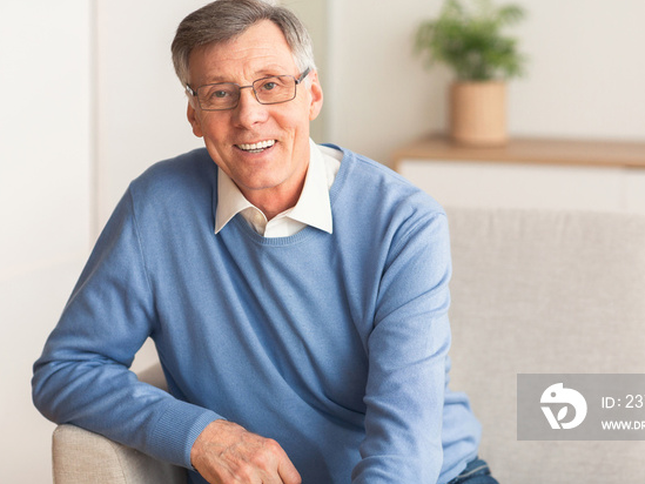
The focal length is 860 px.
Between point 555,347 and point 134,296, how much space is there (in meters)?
0.82

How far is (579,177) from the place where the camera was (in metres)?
3.13

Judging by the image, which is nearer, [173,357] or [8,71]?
[173,357]

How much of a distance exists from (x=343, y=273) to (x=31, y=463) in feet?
4.90

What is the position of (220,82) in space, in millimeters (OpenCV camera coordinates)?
(-160, -250, 1342)

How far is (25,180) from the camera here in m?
2.33

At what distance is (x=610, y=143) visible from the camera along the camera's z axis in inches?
143

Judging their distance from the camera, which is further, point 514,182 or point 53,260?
point 514,182

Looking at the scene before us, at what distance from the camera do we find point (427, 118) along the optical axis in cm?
386

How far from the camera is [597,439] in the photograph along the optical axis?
1.66 m

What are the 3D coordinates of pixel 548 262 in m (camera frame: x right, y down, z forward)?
(0.45, 0.04, 1.70)

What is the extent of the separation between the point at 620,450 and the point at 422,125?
2.41 meters

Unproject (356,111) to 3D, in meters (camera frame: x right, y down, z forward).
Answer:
(0.16, -0.60, 3.93)

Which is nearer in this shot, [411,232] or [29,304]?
[411,232]

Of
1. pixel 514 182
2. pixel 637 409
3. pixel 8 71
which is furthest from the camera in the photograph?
pixel 514 182

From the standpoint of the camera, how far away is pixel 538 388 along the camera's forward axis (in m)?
1.69

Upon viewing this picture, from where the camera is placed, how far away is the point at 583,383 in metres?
1.67

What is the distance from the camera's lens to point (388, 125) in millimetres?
3909

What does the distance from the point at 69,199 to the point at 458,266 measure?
1.35m

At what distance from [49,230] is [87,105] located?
45cm

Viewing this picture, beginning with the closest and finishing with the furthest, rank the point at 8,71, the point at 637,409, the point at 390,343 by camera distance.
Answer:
the point at 390,343 < the point at 637,409 < the point at 8,71

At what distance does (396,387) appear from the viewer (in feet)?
4.19

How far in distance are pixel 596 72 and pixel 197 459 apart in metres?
2.93
